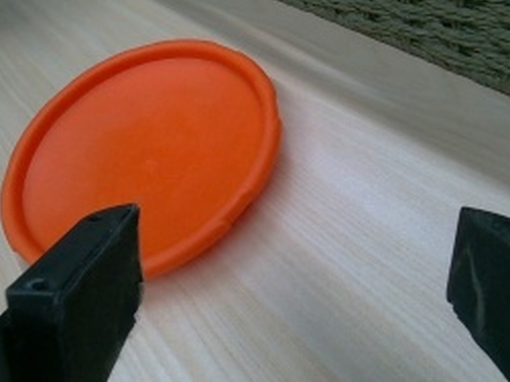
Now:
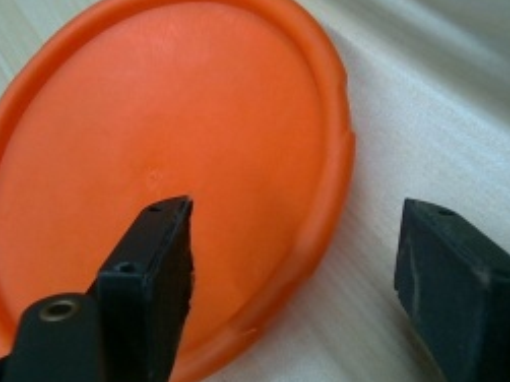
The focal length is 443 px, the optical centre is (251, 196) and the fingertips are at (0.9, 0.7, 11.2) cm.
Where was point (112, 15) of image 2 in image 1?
[115, 68]
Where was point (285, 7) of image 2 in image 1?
[238, 56]
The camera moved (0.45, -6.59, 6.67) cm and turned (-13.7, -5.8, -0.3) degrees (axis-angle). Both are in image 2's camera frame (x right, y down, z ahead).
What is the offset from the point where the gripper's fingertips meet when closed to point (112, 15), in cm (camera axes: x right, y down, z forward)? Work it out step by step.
Same point in image 1: (115, 68)
Lens distortion: small
Corrected for the turn = (115, 68) rotated by (13.7, 5.8, 0.3) degrees = (152, -53)
Parallax in y = -53 - 15 = -68 px
Pixels from centre = -53 - 196 = -249 px
Depth = (focal length · move down - pixels from centre · move ahead) / parallax = (443 · (-6.59) - (-249) · 6.67) / (-68) = (-2919.37 - (-1660.83)) / (-68) = -1258.54 / (-68) = 18.5 cm
Right of the camera = (x - centre x) · depth / focal length = (112 - 251) · 18.5 / 443 = -5.8 cm
Down from the camera = (y - centre y) · depth / focal length = (15 - 196) · 18.5 / 443 = -7.6 cm
Offset = (right, down, depth) - fingertips = (-5.8, -7.6, 18.5) - (0.9, 0.7, 11.2) = (-6.7, -8.3, 7.3) cm
Would closing now pinch that exact spot? no
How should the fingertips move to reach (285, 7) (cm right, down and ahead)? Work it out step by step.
Same point in image 1: (238, 56)
Lens distortion: small
Corrected for the turn = (238, 56) rotated by (13.7, 5.8, 0.3) degrees = (285, -73)
Parallax in y = -73 - 7 = -80 px
Pixels from centre = -73 - 196 = -269 px
Depth = (focal length · move down - pixels from centre · move ahead) / parallax = (443 · (-6.59) - (-269) · 6.67) / (-80) = (-2919.37 - (-1794.23)) / (-80) = -1125.14 / (-80) = 14.1 cm
Right of the camera = (x - centre x) · depth / focal length = (285 - 251) · 14.1 / 443 = 1.1 cm
Down from the camera = (y - centre y) · depth / focal length = (7 - 196) · 14.1 / 443 = -6.0 cm
Offset = (right, down, depth) - fingertips = (1.1, -6.0, 14.1) - (0.9, 0.7, 11.2) = (0.2, -6.7, 2.9) cm
Would closing now pinch that exact spot? no
